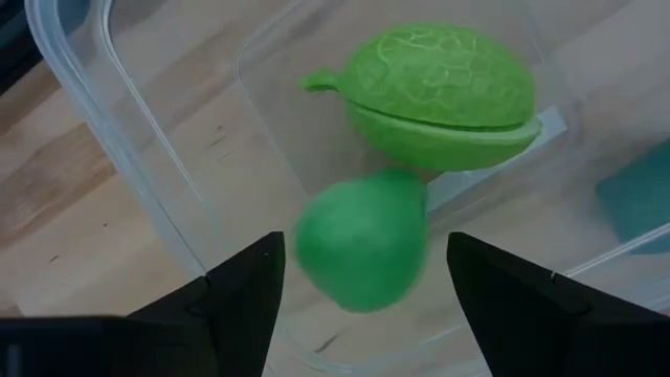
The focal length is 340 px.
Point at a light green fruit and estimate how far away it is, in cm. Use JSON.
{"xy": [431, 80], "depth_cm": 10.5}
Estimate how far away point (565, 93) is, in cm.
14.2
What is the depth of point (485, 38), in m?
0.11
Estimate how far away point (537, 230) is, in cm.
15.3
